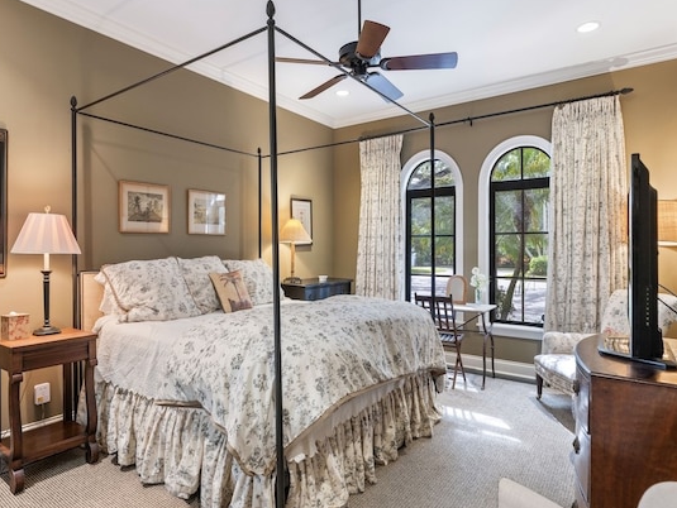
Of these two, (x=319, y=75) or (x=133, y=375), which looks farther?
(x=319, y=75)

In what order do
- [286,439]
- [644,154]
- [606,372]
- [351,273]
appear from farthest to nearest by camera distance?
[351,273] → [644,154] → [286,439] → [606,372]

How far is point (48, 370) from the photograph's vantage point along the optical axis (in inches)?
114

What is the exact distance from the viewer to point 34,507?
2.15 m

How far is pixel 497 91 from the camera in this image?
4.62 metres

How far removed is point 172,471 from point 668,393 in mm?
2259

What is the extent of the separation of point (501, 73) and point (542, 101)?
20.0 inches

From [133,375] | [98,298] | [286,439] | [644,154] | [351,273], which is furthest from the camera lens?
[351,273]

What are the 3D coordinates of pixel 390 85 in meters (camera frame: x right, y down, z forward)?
(0.39, -1.27, 3.23)

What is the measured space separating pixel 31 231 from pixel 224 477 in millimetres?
1824

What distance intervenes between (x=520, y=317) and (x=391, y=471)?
274 cm

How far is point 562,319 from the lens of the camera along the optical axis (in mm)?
4181

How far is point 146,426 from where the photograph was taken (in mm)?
2434

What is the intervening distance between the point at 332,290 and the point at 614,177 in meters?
2.94

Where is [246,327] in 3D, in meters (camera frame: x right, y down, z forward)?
(-0.49, 0.39, 2.23)

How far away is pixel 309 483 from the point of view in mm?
2106

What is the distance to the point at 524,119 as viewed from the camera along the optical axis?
4513 millimetres

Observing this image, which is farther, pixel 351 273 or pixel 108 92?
pixel 351 273

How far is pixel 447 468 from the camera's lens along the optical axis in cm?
267

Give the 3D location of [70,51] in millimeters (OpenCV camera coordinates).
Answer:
(-1943, -1468, 2997)

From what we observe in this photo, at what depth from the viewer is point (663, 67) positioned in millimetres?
3825

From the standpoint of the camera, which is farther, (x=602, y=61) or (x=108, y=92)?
(x=602, y=61)

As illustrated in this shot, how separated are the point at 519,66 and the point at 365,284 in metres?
2.88
